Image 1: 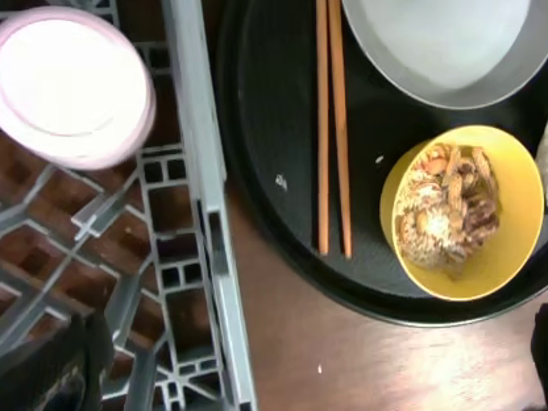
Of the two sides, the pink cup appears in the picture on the left.
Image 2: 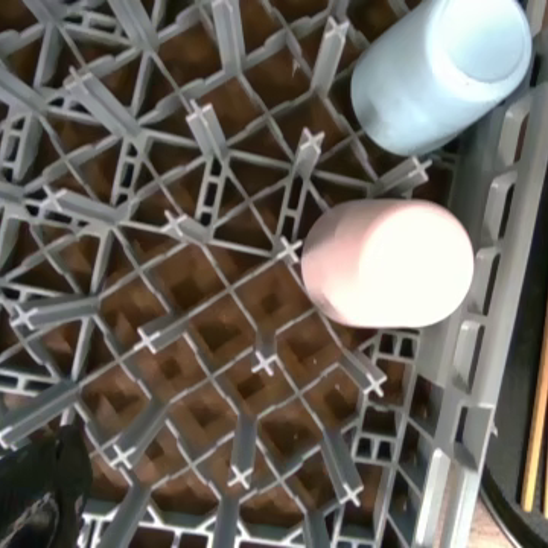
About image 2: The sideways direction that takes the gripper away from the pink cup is left.
